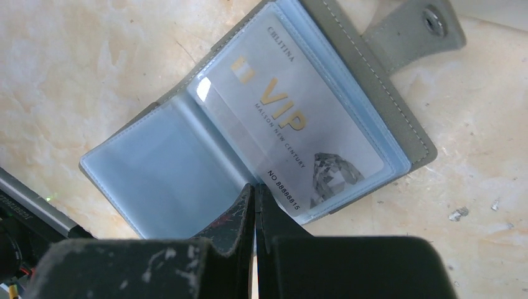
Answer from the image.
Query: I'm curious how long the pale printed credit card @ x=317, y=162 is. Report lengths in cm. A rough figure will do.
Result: I make the pale printed credit card @ x=317, y=162 about 9 cm.
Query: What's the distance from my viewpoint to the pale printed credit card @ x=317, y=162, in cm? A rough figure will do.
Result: Roughly 13 cm.
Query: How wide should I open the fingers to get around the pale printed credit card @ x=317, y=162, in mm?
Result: Best guess: 53 mm.
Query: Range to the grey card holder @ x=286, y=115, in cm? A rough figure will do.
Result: Estimated at 13 cm.
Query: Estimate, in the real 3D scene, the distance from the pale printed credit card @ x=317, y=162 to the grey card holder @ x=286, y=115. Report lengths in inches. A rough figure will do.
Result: Just about 1 in.
